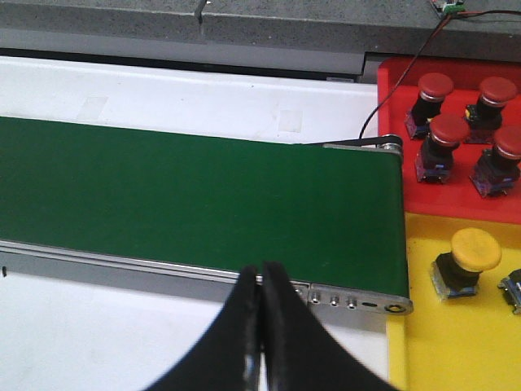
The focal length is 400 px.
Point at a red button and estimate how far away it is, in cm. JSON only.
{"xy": [436, 85], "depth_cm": 44.4}
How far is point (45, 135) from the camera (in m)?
0.435
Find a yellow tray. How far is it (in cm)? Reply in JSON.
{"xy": [457, 344], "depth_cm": 35.3}
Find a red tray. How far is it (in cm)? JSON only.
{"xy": [457, 199], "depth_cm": 44.2}
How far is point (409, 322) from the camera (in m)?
0.367
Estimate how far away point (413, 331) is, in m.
0.361
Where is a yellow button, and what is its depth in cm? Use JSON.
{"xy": [476, 252], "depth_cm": 32.2}
